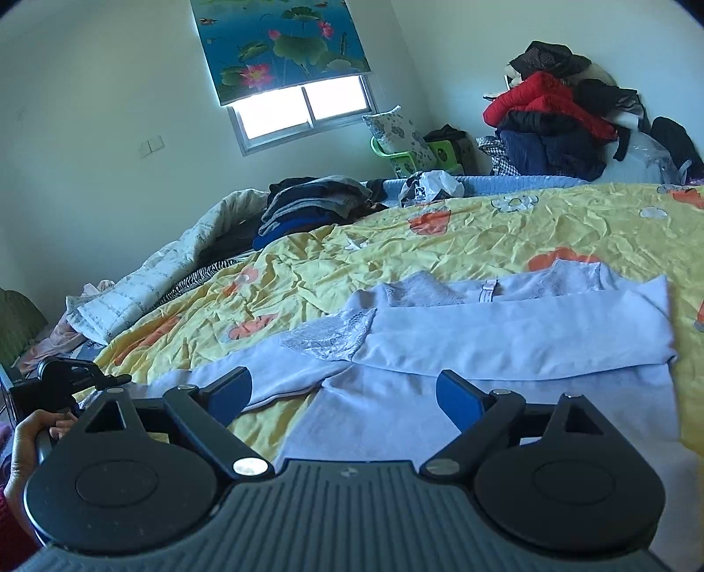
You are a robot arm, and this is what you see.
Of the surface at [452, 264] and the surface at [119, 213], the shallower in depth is the surface at [452, 264].
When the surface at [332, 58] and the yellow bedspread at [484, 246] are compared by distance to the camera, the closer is the yellow bedspread at [484, 246].
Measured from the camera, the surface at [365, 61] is 7 ft away.
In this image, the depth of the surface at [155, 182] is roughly 6 ft.
